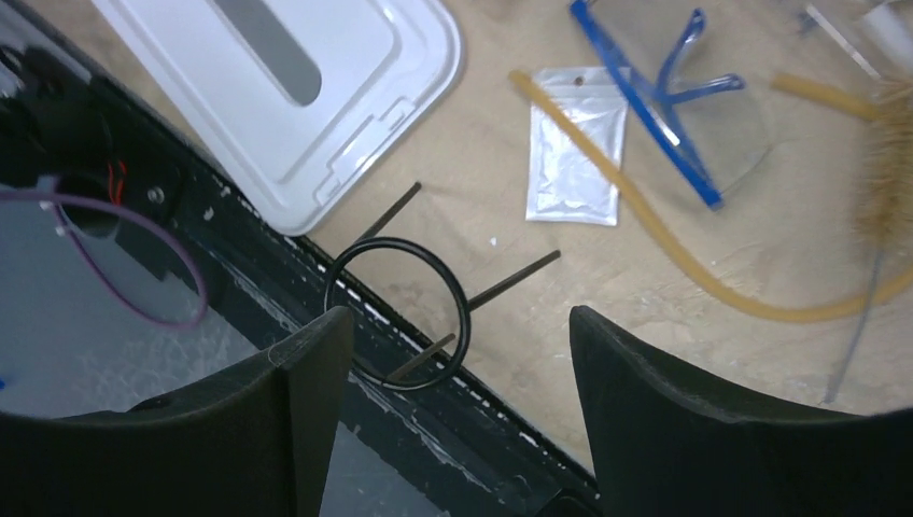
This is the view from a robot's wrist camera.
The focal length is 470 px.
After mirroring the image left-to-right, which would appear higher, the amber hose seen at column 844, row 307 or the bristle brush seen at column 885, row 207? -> the bristle brush
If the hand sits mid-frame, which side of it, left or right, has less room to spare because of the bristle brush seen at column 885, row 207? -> right
